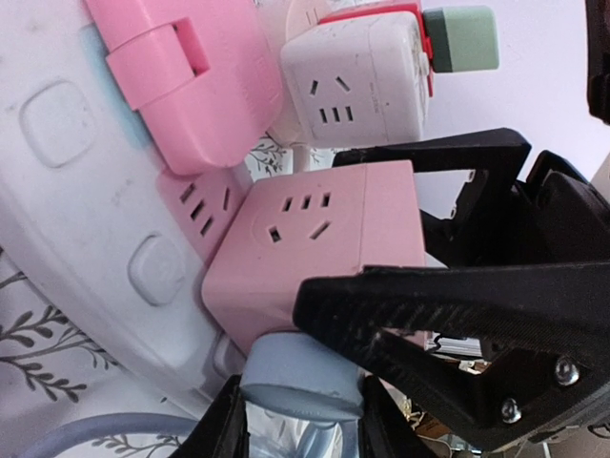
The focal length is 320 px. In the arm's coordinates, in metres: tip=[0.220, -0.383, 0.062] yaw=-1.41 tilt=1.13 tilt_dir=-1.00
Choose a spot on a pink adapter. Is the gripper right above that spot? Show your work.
Pink adapter: pixel (192, 62)
Spot straight below the gripper: (303, 392)
Gap right in the picture ≈ -0.029 m
Gap up in the picture ≈ 0.093 m
Picture right, in the arm's axes = (cos(yaw), sin(yaw)) = (cos(-1.41), sin(-1.41)) = (0.160, -0.987)
Picture up, in the arm's axes = (-sin(yaw), cos(yaw)) = (0.987, 0.160)
Move = gap right * picture right + gap up * picture up = -0.029 * (0.160, -0.987) + 0.093 * (0.987, 0.160) = (0.087, 0.044) m
New position = tip + move = (0.220, -0.383) + (0.087, 0.044) = (0.307, -0.339) m
Distance to move = sqrt(0.087^2 + 0.044^2) = 0.097 m
Lined up (within 0.02 m)? 0.097 >= 0.02, so no
